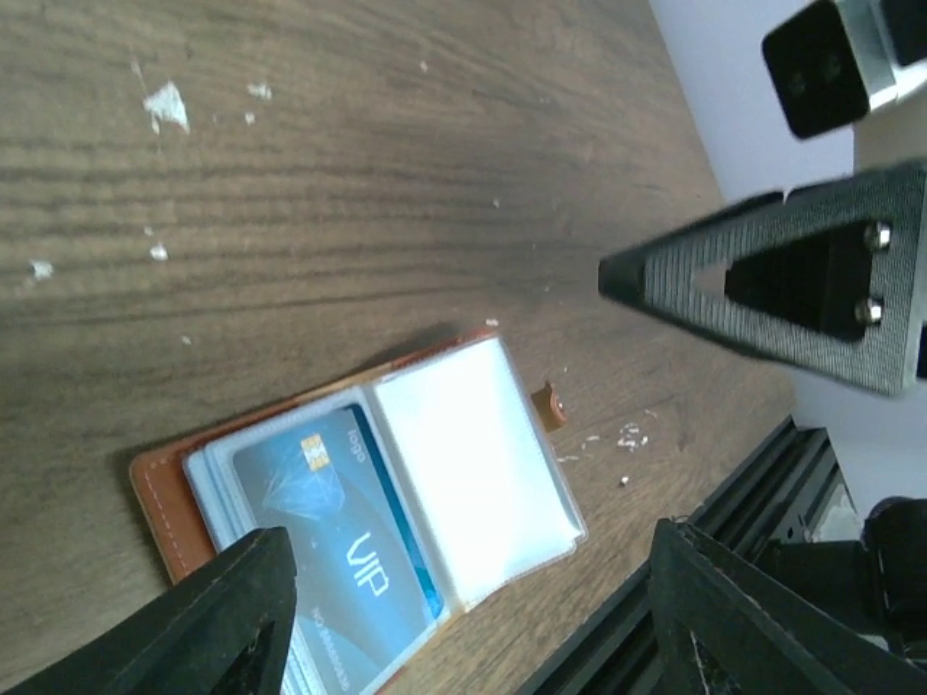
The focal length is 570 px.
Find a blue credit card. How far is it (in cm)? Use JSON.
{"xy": [313, 478], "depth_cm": 18.7}
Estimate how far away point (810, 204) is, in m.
0.159
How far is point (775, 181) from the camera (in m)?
0.656
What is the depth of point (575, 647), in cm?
27.1
